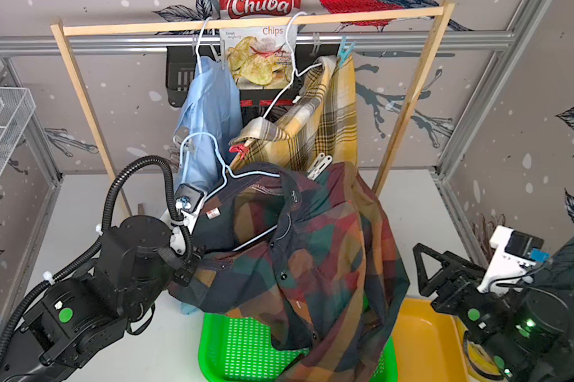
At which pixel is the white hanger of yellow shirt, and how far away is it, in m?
(314, 66), 0.732 m
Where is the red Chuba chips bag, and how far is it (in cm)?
(258, 58), 87.6 cm
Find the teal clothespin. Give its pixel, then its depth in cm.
(345, 51), 79.0 cm
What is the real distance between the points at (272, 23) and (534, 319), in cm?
51.0
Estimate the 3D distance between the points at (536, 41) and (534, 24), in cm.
4.0
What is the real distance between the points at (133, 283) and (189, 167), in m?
0.24
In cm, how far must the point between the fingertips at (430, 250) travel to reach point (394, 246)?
13.8
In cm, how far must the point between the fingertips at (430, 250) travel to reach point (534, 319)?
20.9
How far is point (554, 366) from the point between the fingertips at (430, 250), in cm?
22.6
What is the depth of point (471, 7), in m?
0.91
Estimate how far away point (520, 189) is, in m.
0.95
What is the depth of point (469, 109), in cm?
110.3
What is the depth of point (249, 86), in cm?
89.0
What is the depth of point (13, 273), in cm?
106.9
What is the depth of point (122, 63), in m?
1.02
